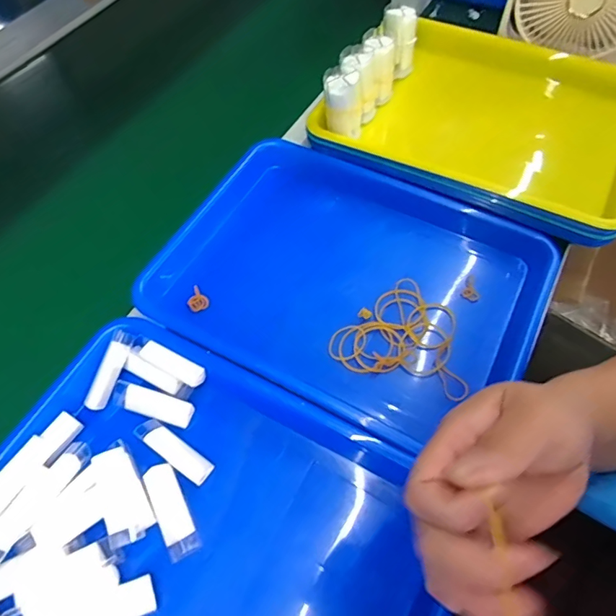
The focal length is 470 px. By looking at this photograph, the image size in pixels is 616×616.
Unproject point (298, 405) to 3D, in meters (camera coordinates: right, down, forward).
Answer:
(-0.007, 0.075, 0.361)

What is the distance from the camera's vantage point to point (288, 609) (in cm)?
32.6

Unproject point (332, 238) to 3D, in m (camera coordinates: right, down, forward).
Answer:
(0.027, -0.075, 0.501)

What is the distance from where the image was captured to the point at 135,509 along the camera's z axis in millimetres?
332

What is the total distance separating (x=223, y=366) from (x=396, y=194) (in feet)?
0.828

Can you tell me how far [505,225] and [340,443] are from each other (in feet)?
0.867

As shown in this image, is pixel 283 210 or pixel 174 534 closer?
pixel 174 534

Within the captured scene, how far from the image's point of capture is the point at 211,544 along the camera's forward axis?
1.101 ft

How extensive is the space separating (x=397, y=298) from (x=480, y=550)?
10.69 inches

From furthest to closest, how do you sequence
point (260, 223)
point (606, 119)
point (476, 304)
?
point (606, 119), point (260, 223), point (476, 304)

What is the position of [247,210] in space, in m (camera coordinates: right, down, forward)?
(-0.064, -0.104, 0.495)

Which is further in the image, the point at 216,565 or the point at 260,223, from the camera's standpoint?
the point at 260,223

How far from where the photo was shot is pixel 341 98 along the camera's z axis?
1.505 feet

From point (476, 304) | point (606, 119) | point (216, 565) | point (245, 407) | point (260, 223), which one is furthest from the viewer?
point (606, 119)

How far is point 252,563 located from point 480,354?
9.70 inches

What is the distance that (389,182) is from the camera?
0.480 meters

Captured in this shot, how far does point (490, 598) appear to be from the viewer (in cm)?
18.1

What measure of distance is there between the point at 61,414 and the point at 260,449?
159mm

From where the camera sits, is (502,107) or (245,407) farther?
(502,107)

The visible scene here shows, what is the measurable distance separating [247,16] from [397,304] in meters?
0.841

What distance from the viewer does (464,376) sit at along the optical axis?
393mm

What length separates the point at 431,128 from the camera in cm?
70.8

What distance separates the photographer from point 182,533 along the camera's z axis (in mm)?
334
